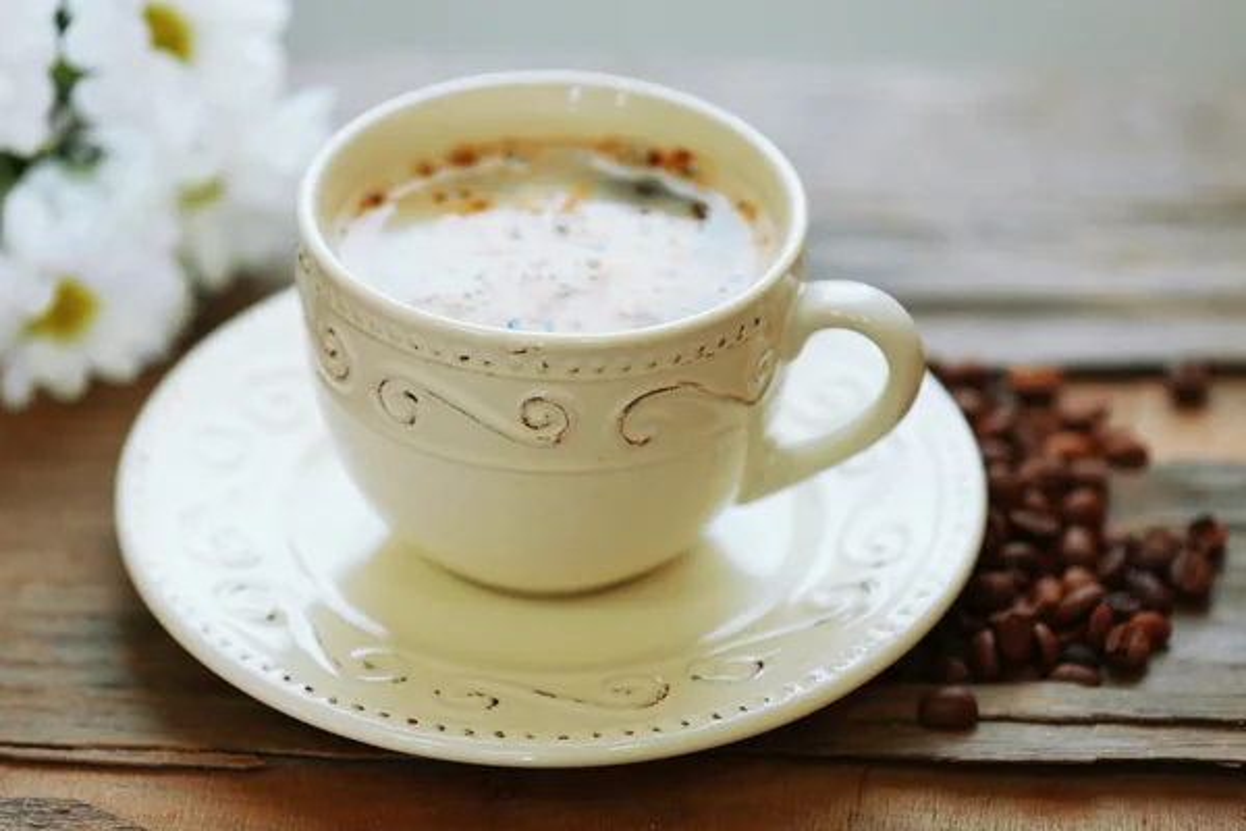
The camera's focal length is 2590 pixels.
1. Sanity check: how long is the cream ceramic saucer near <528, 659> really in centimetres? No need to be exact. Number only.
15
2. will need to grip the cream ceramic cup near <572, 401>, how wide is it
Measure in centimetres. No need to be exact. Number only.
9
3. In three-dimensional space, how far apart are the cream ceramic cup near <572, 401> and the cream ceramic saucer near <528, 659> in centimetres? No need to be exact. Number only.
5
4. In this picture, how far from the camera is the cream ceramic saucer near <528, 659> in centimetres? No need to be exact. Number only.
46
